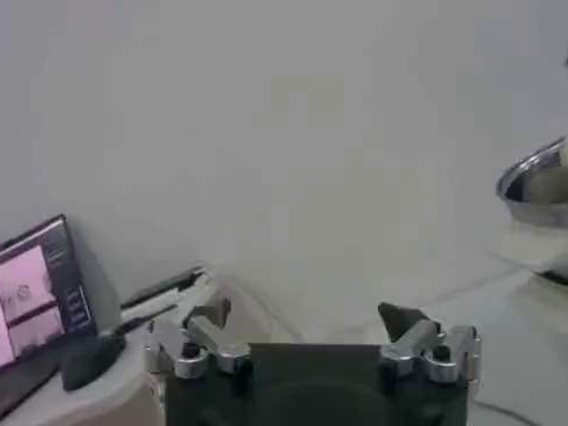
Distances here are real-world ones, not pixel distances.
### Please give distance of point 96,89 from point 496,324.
About 79.7 cm.

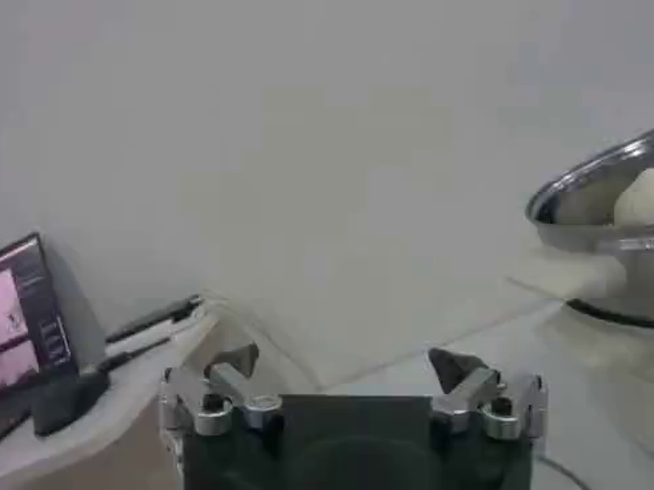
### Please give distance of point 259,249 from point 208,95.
About 25.6 cm.

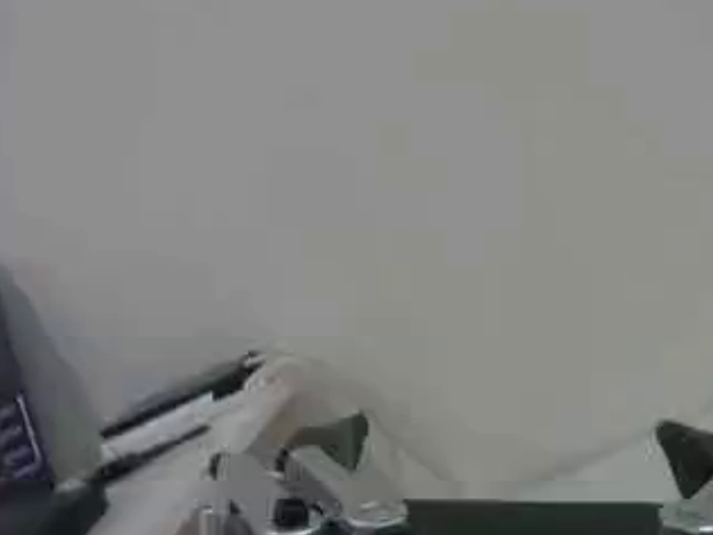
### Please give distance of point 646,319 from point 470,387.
About 18.5 cm.

